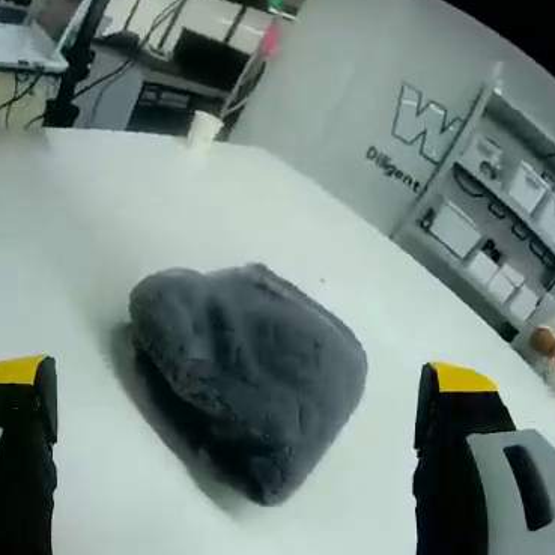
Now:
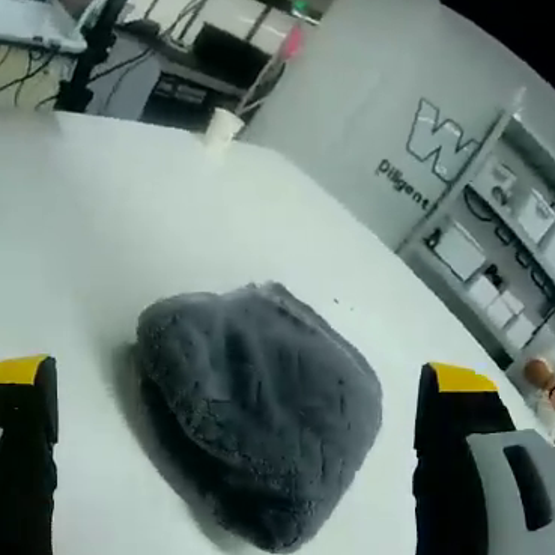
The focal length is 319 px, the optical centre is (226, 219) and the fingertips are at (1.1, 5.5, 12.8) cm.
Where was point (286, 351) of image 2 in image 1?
[264, 319]
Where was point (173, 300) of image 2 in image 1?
[158, 276]
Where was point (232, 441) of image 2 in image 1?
[214, 394]
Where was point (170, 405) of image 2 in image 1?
[159, 366]
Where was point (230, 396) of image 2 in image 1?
[212, 358]
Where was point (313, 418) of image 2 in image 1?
[288, 373]
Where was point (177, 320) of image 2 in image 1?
[162, 294]
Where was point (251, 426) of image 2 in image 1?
[231, 381]
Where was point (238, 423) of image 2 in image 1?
[219, 379]
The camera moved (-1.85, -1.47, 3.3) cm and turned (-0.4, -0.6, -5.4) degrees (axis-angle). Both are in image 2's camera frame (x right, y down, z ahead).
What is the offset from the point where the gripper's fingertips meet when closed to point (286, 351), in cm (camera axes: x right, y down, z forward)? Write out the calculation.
In image 1: (264, 319)
Lens distortion: too large to triangulate
Depth by eye ≈ 21.3 cm
Right of the camera ≈ 4.3 cm
Down from the camera ≈ 9.5 cm
From the fingertips = (right, down, depth) − fingertips = (4.3, 9.5, 21.3) − (1.1, 5.5, 12.8) = (3.2, 4.0, 8.5) cm
Between the fingers? no
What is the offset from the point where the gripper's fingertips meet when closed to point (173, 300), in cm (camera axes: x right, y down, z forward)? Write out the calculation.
In image 1: (158, 276)
Lens distortion: small
Corrected for the turn = (158, 276) rotated by (0.4, 0.6, 5.4) degrees = (157, 267)
Disparity in y = 267 − 300 = -33 px
Pixels from centre = 267 − 219 = 48 px
Depth = (focal length × move down − pixels from centre × move ahead) ÷ disparity = (319 × (-1.47) − 48 × 3.3) ÷ (-33) = (-468.93 − 158.4) ÷ (-33) = -627.33 ÷ (-33) = 19.0 cm
Right of the camera ≈ -3.2 cm
Down from the camera ≈ 5.0 cm
From the fingertips = (right, down, depth) − fingertips = (-3.2, 5.0, 19.0) − (1.1, 5.5, 12.8) = (-4.3, -0.5, 6.2) cm
Between the fingers? no
